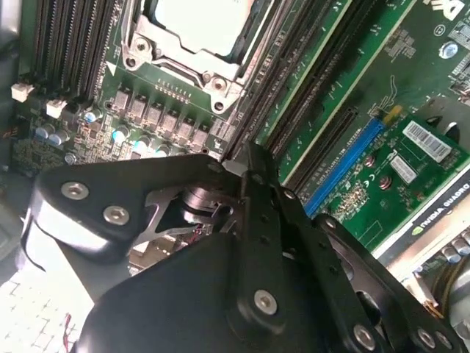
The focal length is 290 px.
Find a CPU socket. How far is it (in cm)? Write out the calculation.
Pixel: (197, 30)
Opposite edges: (123, 56), (263, 56)
Apparent size = 263 - 123 = 140 px
True size: about 7.9 cm
Distance = focal length * true size / apparent size = 290 * 7.9 / 140 = 16.4 cm
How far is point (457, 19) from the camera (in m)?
0.142
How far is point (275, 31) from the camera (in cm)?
15.0
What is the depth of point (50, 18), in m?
0.158
